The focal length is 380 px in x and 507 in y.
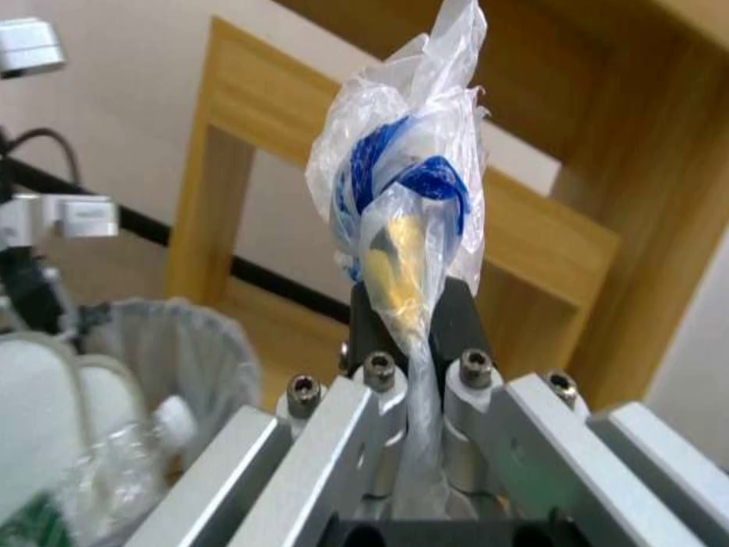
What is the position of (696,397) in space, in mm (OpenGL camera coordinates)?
(1251, -350, -1398)

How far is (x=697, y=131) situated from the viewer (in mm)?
559

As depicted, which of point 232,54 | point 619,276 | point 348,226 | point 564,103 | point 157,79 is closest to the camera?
point 348,226

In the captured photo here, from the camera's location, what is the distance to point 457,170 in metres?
0.125

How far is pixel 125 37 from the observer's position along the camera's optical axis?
1.014 m

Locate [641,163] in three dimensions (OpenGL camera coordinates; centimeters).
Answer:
(47.9, 14.2, -64.3)

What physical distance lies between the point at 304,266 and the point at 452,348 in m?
1.121

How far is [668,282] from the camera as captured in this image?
0.553 meters

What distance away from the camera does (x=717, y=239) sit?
0.513m

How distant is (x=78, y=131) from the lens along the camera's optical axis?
106.9 cm

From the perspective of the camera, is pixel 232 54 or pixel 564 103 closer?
pixel 232 54

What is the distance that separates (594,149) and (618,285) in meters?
0.236

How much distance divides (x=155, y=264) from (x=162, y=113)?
32.0 centimetres

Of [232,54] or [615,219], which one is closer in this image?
[232,54]

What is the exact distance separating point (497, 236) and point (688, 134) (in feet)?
1.083

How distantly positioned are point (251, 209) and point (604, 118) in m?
0.924

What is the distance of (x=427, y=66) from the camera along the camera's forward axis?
138 millimetres

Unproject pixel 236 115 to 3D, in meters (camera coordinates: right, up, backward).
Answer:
(-0.163, 0.151, -0.480)

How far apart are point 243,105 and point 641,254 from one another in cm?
63.2

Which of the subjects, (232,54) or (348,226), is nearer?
(348,226)

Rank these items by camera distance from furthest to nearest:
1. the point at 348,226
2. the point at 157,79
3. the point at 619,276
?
the point at 157,79 → the point at 619,276 → the point at 348,226

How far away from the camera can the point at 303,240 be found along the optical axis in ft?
3.889

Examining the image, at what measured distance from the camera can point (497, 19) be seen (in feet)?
2.389
